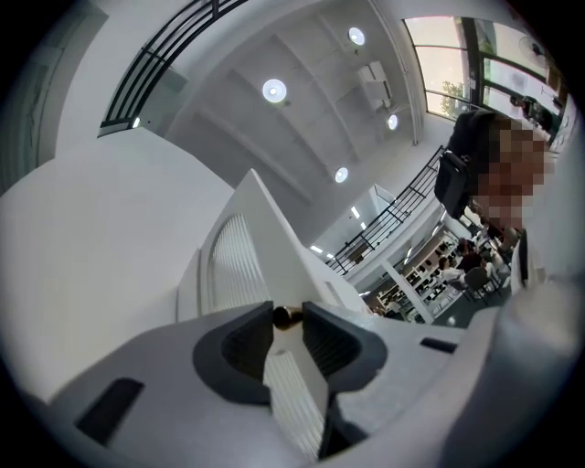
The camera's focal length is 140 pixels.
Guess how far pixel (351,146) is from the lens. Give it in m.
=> Estimated at 4.48 m.
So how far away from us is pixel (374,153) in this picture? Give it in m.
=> Looks like 4.83 m.
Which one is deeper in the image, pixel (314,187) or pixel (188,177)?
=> Pixel (314,187) is the more distant one.
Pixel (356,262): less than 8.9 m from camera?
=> Yes.
